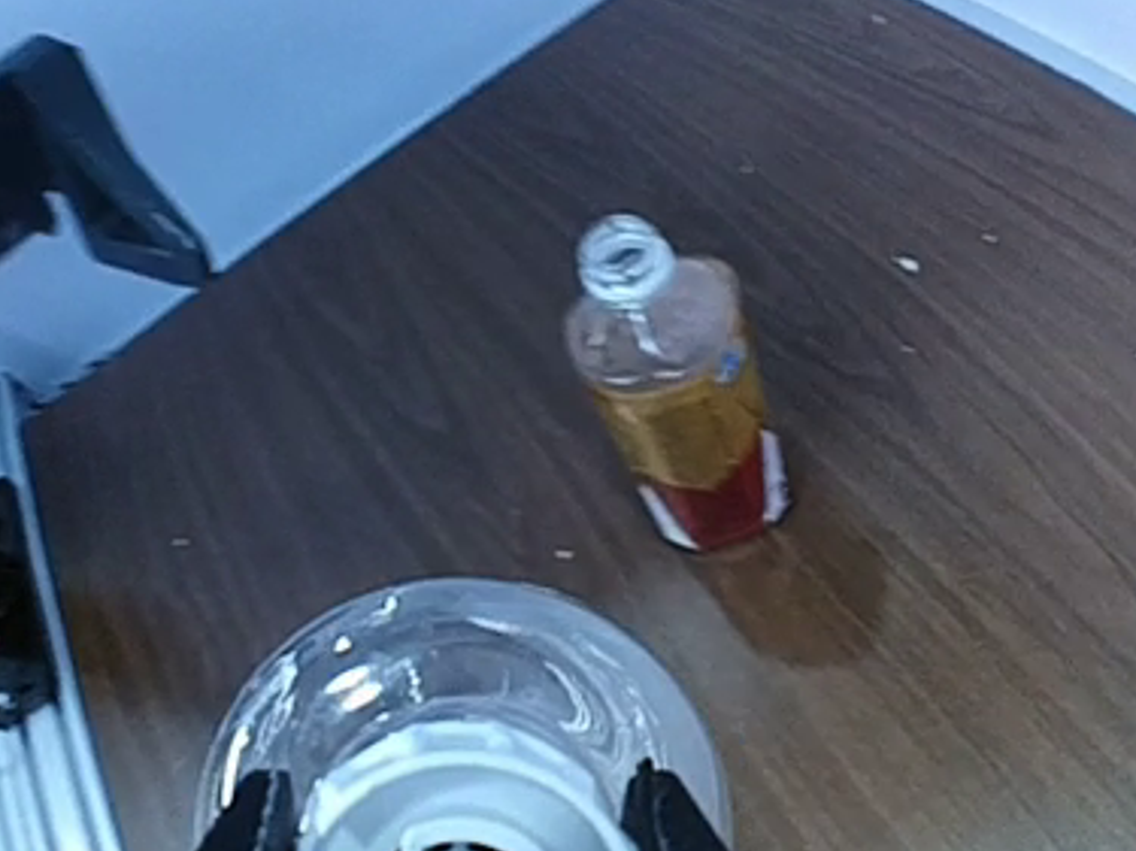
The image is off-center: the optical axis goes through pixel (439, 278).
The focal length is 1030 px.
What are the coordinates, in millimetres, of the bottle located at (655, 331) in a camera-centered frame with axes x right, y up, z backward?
(78, -19, -365)

